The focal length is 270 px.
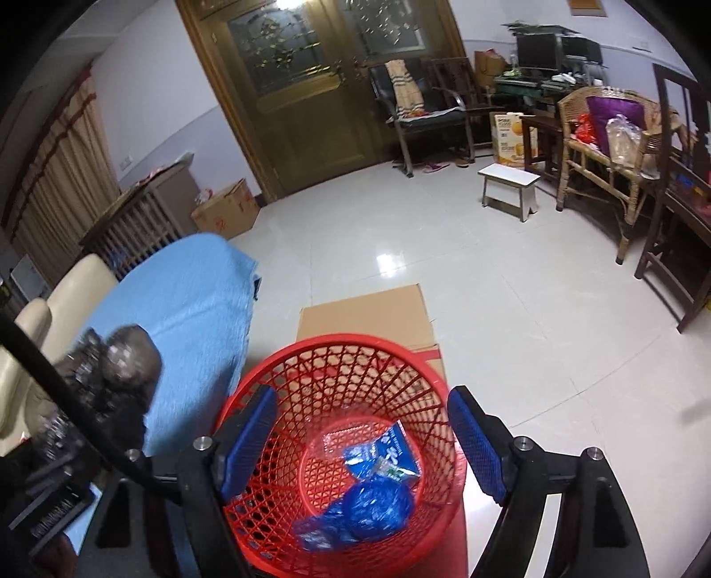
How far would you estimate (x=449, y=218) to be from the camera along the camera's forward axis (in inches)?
55.02

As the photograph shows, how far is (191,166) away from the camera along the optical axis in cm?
196.2

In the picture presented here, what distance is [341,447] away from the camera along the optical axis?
0.329m

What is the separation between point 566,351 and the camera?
71.6 cm

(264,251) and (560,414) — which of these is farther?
(264,251)

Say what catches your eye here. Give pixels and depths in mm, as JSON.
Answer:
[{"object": "small white stool", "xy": [509, 185], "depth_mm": 1149}, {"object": "wooden double door", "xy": [310, 98], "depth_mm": 1820}]

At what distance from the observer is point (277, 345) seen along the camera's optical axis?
1.132 m

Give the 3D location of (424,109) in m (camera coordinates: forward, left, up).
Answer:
(1.830, -0.563, 1.762)

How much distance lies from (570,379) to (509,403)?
230 millimetres

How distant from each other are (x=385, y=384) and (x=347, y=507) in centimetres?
14.1

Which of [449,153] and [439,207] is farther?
[449,153]

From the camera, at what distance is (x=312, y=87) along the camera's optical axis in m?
1.747

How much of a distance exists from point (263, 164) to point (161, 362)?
2.585 meters

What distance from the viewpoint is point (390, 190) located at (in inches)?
72.69

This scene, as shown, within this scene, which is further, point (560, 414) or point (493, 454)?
point (560, 414)

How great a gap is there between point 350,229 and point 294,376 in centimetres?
143.7

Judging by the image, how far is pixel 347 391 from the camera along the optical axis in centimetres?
33.0

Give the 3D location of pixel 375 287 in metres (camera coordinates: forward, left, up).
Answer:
(1.199, -0.070, 0.111)
